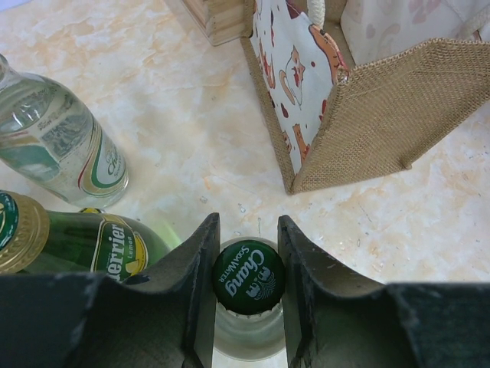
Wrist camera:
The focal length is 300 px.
Lateral shift needed to align the end effector with the green Perrier bottle at <41, 241>?
Options: right by 73 mm | left by 73 mm
left by 73 mm
distance camera the green Perrier bottle at <41, 241>
Options: 289 mm | 62 mm | 173 mm | 104 mm
104 mm
How far is the green cap at <249, 274> from where the fingertips are?
Options: 46 mm | 25 mm
46 mm
